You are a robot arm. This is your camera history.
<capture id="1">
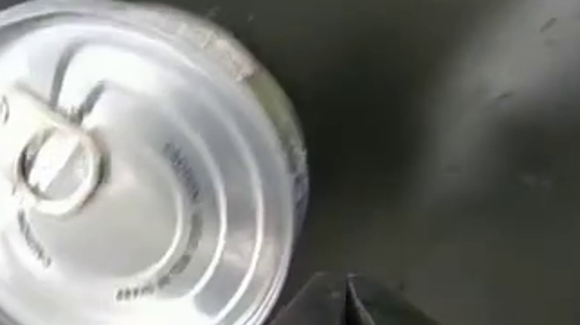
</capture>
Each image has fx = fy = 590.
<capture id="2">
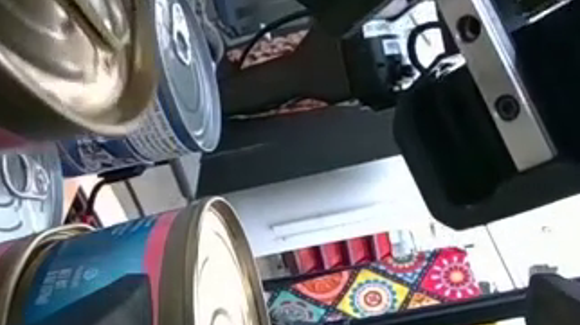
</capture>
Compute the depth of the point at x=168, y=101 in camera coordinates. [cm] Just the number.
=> 26.1
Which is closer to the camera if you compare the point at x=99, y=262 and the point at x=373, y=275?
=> point at x=99, y=262
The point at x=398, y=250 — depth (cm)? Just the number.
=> 340.1
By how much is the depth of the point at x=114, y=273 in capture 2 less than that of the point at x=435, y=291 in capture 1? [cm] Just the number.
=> 2.9
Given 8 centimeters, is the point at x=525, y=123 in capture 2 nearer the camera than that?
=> no
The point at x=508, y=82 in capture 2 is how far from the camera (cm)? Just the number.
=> 13.0
